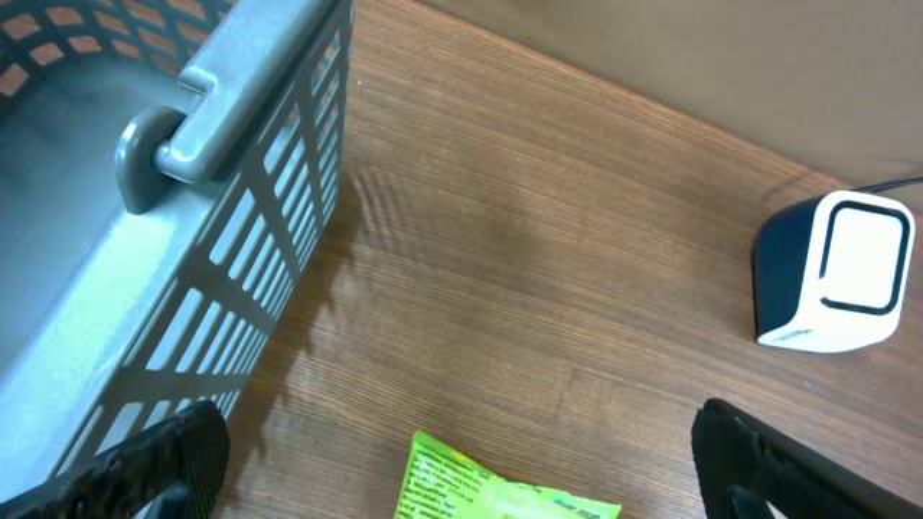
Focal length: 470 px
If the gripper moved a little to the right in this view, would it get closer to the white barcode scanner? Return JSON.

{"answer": "yes"}

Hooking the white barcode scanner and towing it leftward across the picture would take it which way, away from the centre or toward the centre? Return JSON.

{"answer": "toward the centre"}

